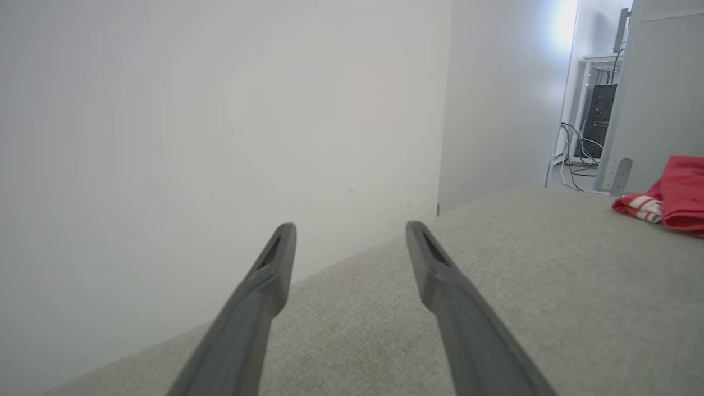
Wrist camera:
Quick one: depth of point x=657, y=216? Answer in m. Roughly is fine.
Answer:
around 0.31 meters
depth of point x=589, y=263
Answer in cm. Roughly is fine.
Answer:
around 24 centimeters
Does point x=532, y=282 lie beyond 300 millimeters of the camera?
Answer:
no
